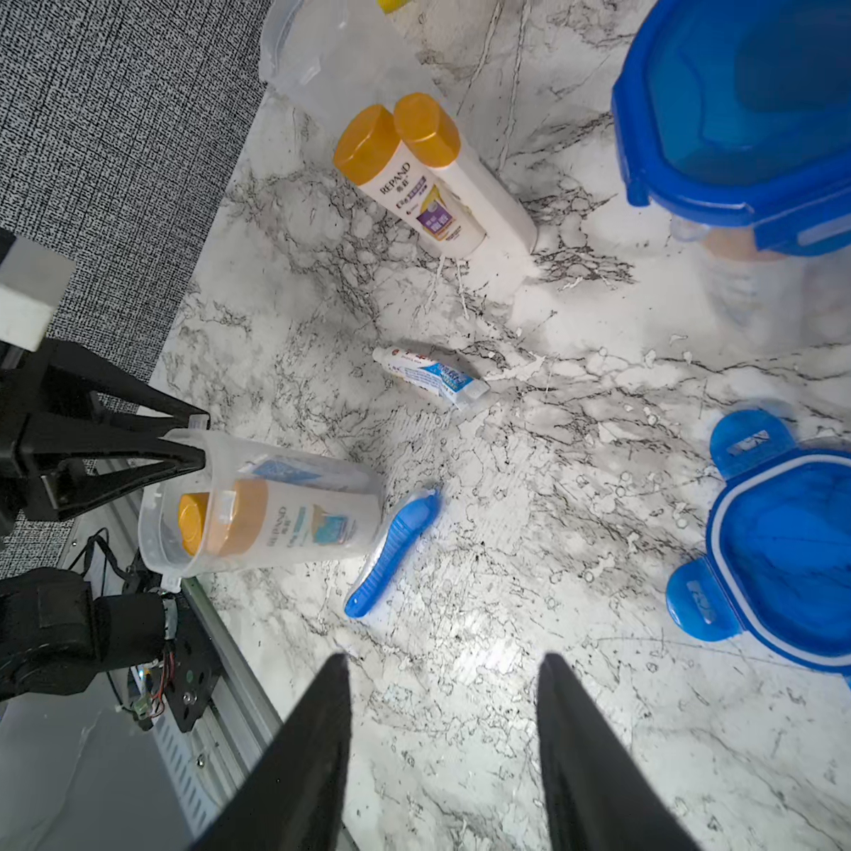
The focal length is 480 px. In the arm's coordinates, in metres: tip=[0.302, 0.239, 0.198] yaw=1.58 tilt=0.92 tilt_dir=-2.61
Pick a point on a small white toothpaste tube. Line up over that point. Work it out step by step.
Small white toothpaste tube: at (464, 391)
Where the gripper would land: (650, 615)
Gap right in the image: about -0.100 m
Gap up in the image: about 0.127 m
Image right, in the arm's axes = (cos(yaw), sin(yaw)) = (cos(1.58), sin(1.58)) = (-0.009, 1.000)
Image up, in the arm's axes = (-sin(yaw), cos(yaw)) = (-1.000, -0.009)
Move = gap right * image right + gap up * image up = -0.100 * (-0.009, 1.000) + 0.127 * (-1.000, -0.009) = (-0.126, -0.101) m
Target = tip + move = (0.302, 0.239) + (-0.126, -0.101) = (0.176, 0.138) m
Distance to move = sqrt((-0.126)^2 + (-0.101)^2) = 0.161 m
Lined up before moving (within 0.02 m)? 0.161 >= 0.02, so no
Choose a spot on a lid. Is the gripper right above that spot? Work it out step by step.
Lid: at (776, 101)
Where the gripper would land: (650, 615)
Gap right in the image: about 0.077 m
Gap up in the image: about 0.132 m
Image right, in the arm's axes = (cos(yaw), sin(yaw)) = (cos(1.58), sin(1.58)) = (-0.009, 1.000)
Image up, in the arm's axes = (-sin(yaw), cos(yaw)) = (-1.000, -0.009)
Move = gap right * image right + gap up * image up = 0.077 * (-0.009, 1.000) + 0.132 * (-1.000, -0.009) = (-0.133, 0.076) m
Target = tip + move = (0.302, 0.239) + (-0.133, 0.076) = (0.169, 0.315) m
Distance to move = sqrt((-0.133)^2 + 0.076^2) = 0.153 m
Lined up (within 0.02 m)? 0.153 >= 0.02, so no
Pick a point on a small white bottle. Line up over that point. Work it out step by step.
Small white bottle: at (374, 157)
Where the gripper would land: (650, 615)
Gap right in the image: about -0.097 m
Gap up in the image: about 0.227 m
Image right, in the arm's axes = (cos(yaw), sin(yaw)) = (cos(1.58), sin(1.58)) = (-0.009, 1.000)
Image up, in the arm's axes = (-sin(yaw), cos(yaw)) = (-1.000, -0.009)
Move = gap right * image right + gap up * image up = -0.097 * (-0.009, 1.000) + 0.227 * (-1.000, -0.009) = (-0.226, -0.099) m
Target = tip + move = (0.302, 0.239) + (-0.226, -0.099) = (0.076, 0.140) m
Distance to move = sqrt((-0.226)^2 + (-0.099)^2) = 0.247 m
Lined up before moving (within 0.02 m)? 0.247 >= 0.02, so no
